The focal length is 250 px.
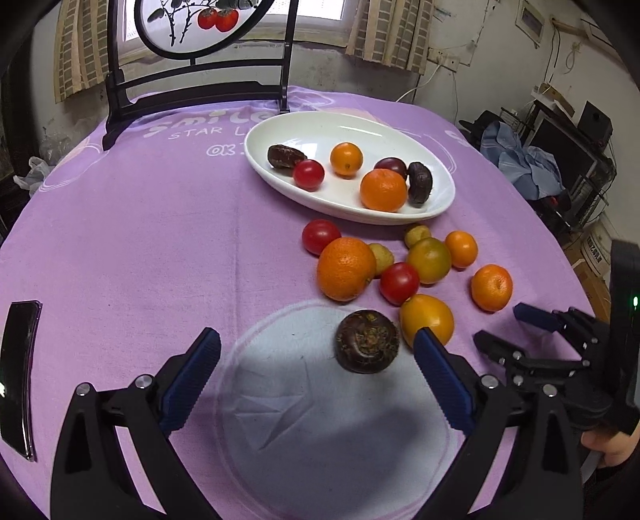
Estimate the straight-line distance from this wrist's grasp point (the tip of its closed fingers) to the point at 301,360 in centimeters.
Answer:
3.2

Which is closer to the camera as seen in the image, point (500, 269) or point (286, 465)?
point (286, 465)

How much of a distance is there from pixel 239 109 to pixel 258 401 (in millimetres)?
461

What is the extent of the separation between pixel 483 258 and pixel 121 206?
1.321 ft

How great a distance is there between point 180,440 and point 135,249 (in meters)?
0.159

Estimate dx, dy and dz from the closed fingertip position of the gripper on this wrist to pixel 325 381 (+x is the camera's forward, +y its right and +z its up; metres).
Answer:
(0.009, 0.006, -0.038)

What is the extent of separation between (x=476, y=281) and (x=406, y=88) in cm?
113.5

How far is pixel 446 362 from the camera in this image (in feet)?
0.265

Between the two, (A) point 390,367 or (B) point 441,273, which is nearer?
(A) point 390,367

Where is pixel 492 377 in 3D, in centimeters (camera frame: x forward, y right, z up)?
(6.6, 6.4, -4.1)

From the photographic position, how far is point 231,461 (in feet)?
0.328

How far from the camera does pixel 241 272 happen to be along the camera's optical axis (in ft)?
0.586

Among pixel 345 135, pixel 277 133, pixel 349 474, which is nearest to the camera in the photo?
pixel 349 474

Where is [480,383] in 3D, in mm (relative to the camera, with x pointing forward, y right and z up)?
(64, 57, -42)

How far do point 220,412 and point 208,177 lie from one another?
0.233 meters

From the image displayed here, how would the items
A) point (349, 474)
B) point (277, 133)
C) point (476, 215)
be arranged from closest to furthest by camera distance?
point (349, 474) → point (476, 215) → point (277, 133)

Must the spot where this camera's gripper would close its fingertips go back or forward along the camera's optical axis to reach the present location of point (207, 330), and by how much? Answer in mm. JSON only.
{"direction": "back", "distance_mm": 27}

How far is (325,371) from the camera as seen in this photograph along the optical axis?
144mm

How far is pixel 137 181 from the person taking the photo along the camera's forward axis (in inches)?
8.96

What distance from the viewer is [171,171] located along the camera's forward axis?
0.246 meters

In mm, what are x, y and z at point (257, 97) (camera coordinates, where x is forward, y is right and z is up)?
(367, -107, 305)

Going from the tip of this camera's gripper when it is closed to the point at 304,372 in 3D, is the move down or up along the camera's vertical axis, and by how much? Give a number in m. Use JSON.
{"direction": "down", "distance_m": 0.033}

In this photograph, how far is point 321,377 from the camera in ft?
0.463

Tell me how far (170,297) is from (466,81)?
1.477m

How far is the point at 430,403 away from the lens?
0.135 metres

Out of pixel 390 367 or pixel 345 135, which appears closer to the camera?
pixel 390 367

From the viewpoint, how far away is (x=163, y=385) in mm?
66
